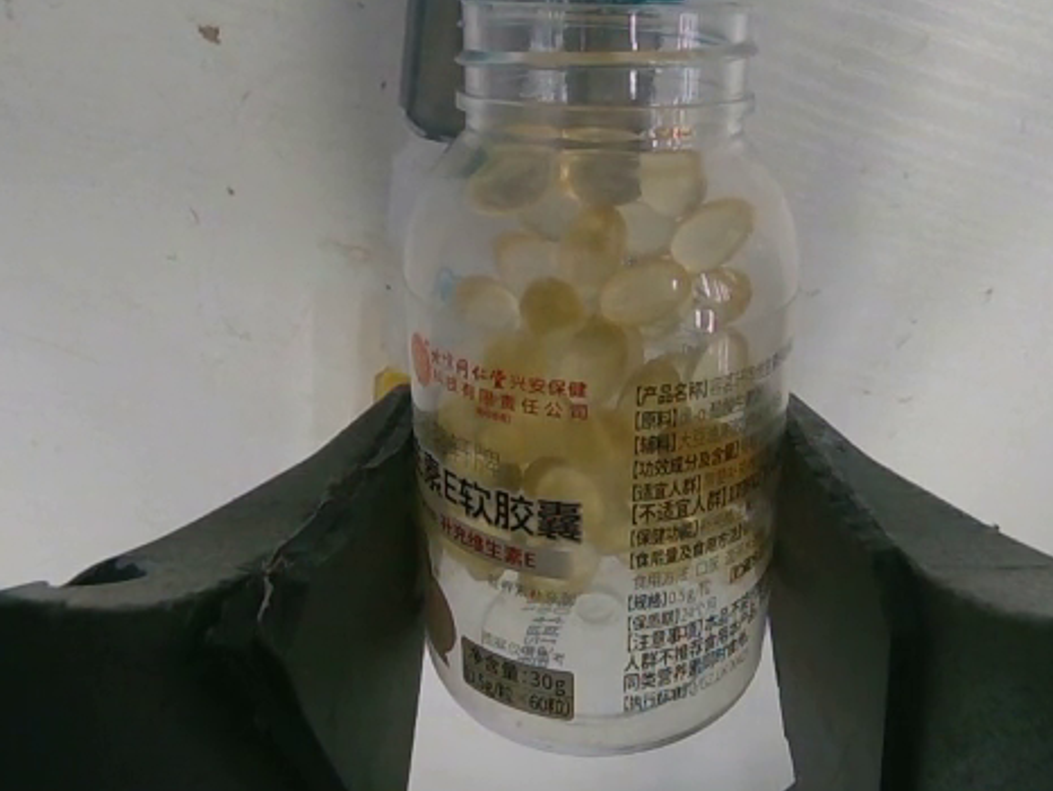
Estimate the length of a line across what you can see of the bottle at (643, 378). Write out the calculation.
Physical size ≈ 4.5 cm
Edges: (411, 373), (782, 382)
Size in the image = √((782 - 411)² + (382 - 373)²) = 371 px
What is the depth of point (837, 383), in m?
0.207
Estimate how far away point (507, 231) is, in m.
0.095
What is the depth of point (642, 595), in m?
0.105
